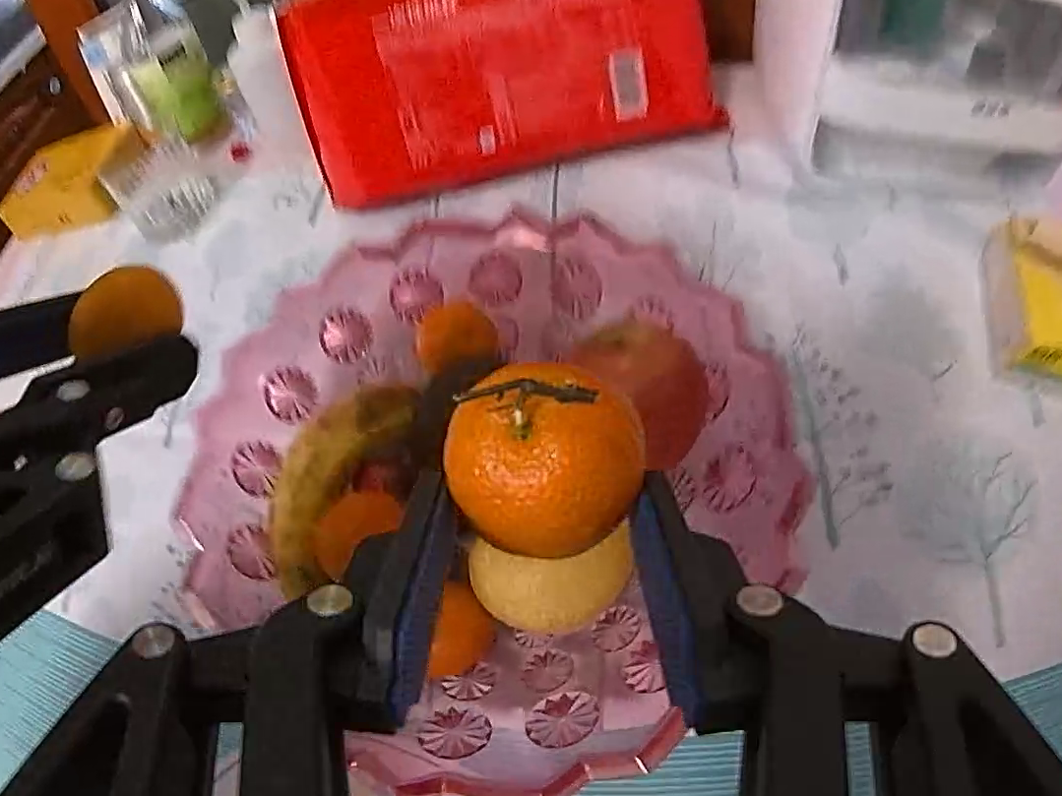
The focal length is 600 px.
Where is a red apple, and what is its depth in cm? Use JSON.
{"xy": [640, 359], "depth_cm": 23.5}
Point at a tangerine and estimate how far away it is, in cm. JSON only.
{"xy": [541, 461], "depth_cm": 10.4}
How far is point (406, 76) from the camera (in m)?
0.35
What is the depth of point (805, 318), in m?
0.34
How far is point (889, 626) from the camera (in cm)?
23.2
